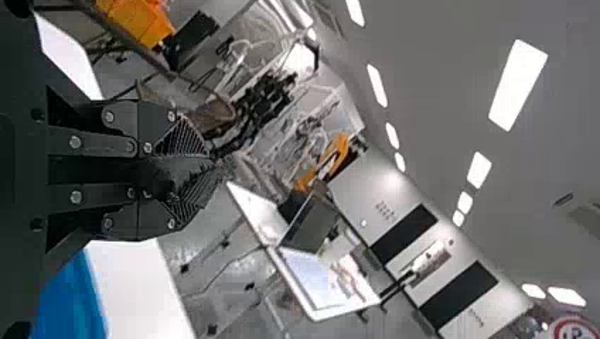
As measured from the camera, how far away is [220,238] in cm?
120.8

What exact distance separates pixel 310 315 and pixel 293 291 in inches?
3.29

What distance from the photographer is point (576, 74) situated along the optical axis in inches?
86.09

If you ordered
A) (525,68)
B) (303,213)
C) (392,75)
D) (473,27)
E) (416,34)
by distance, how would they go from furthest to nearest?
(392,75) → (416,34) → (473,27) → (525,68) → (303,213)

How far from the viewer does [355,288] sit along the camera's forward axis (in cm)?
152.5

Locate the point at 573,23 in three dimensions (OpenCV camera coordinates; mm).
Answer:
(1702, -919, 1936)

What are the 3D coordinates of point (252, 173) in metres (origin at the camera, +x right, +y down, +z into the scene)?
(-0.771, 0.074, 4.546)

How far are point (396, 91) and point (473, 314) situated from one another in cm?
661.6

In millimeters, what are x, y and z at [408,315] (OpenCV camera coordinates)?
(2438, 3494, 7203)

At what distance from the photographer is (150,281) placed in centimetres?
40.6

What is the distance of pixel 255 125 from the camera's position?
135.15 inches

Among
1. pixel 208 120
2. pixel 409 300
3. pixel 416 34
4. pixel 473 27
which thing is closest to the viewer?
pixel 208 120

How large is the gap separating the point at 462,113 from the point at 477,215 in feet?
11.526

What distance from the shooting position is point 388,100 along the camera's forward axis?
606.2 cm

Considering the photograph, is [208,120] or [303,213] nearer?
[303,213]

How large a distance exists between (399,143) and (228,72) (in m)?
5.070

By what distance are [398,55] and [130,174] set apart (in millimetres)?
4672

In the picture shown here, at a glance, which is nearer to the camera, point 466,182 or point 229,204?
point 229,204

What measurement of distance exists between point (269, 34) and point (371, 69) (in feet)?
6.006

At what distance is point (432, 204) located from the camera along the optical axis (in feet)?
28.514

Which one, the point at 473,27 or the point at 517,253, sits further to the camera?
the point at 517,253

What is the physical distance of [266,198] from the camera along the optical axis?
171.97 inches

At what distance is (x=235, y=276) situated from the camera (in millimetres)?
2262
